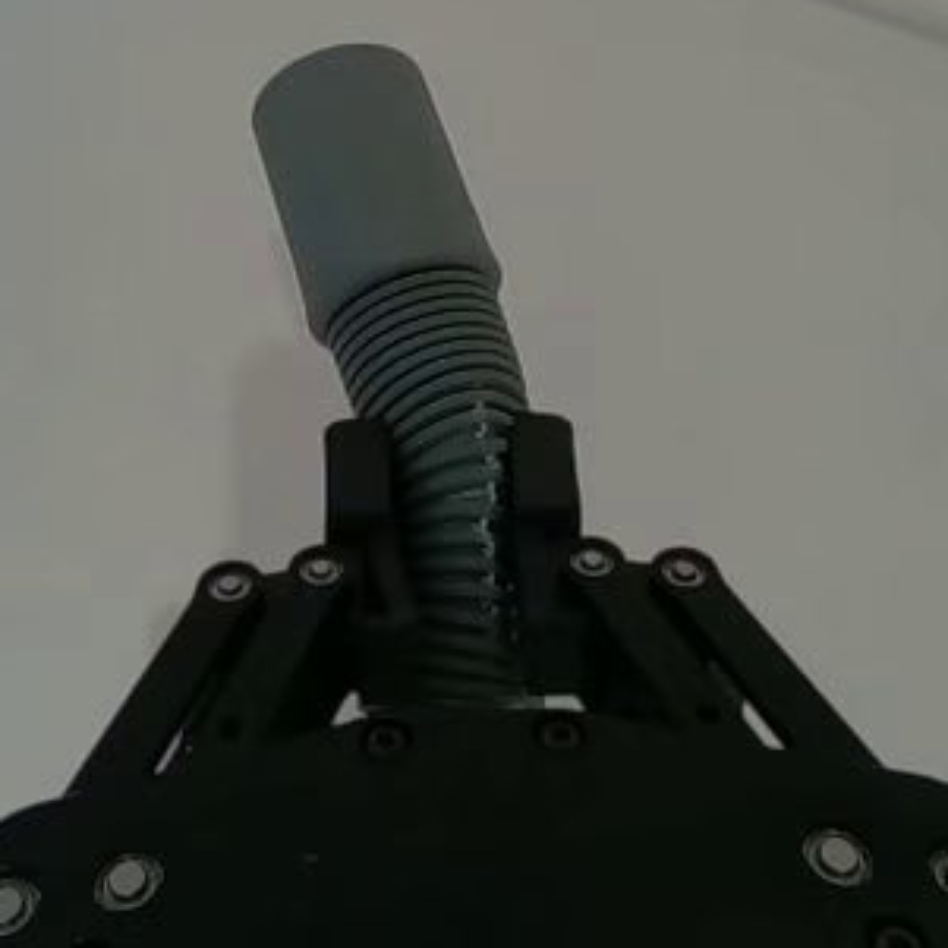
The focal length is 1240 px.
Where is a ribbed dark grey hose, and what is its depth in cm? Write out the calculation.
Location: (404, 281)
Opposite edges: (352, 395), (511, 345)
Apparent size = √((511 − 352)² + (395 − 345)²) = 167 px
Actual size ≈ 2.3 cm
Depth = focal length × actual size ÷ apparent size = 1240 × 2.3 ÷ 167 = 17.1 cm
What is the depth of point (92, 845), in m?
0.107
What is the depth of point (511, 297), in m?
0.313
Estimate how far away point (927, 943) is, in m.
0.097
